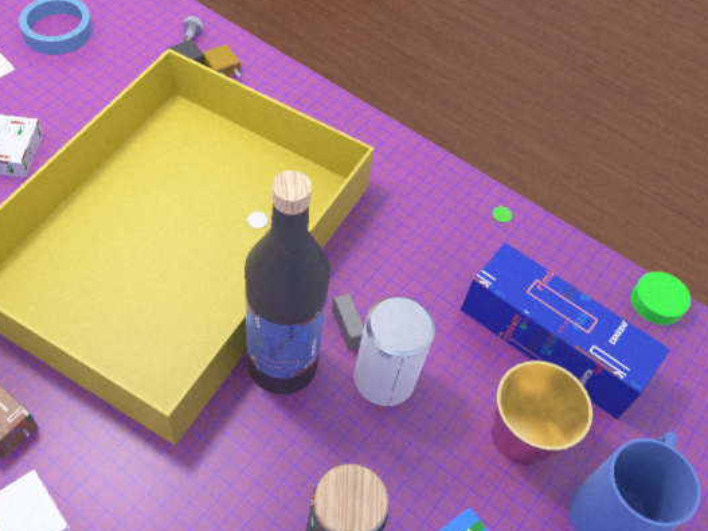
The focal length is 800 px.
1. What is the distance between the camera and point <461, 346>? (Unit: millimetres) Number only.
890
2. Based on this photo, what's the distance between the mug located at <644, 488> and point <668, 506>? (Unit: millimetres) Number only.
37
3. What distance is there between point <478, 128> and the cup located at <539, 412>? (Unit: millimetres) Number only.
1598
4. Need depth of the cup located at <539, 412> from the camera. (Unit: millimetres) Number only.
846
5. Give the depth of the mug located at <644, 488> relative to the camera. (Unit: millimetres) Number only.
793
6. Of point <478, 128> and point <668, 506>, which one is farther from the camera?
point <478, 128>
